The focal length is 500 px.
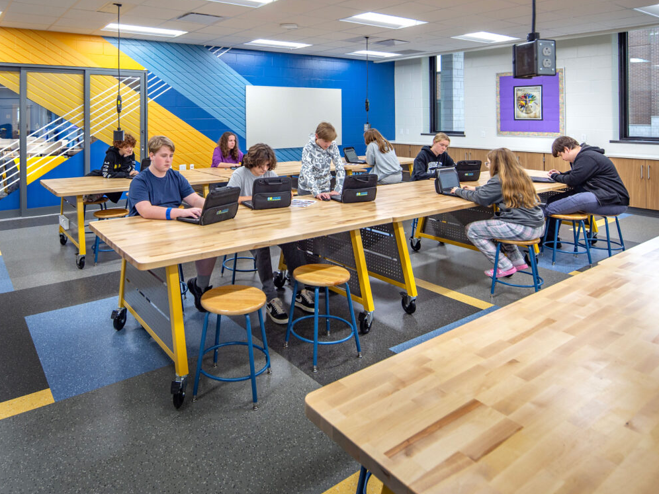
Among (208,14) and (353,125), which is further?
(353,125)

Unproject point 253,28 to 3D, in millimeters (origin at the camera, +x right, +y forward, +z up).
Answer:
(-1125, 7194, 3231)

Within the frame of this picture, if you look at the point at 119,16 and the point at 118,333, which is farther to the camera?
the point at 119,16

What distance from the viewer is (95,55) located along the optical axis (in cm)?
741

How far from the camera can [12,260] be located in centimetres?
487

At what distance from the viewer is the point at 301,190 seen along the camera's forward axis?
477cm

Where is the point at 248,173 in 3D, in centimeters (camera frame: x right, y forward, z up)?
(-65, 393, 59)

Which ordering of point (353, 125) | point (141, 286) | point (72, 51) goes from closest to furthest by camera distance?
point (141, 286)
point (72, 51)
point (353, 125)

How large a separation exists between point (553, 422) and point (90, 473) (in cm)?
177

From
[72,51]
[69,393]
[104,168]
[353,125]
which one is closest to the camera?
[69,393]

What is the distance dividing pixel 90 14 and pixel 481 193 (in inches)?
203

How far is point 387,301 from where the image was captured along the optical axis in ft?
13.5

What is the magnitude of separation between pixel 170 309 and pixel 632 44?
858cm

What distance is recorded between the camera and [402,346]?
3285mm

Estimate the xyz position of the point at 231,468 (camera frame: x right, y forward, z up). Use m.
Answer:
(-0.41, 2.08, -0.91)

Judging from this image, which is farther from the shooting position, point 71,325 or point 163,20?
point 163,20

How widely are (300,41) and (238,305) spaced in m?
7.22

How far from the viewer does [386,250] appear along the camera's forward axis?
158 inches

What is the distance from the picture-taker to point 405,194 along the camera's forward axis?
4490 millimetres

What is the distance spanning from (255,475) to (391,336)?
1.60m

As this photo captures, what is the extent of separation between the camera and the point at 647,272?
85.4 inches

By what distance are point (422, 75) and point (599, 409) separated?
35.9ft

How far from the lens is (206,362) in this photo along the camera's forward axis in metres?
2.97
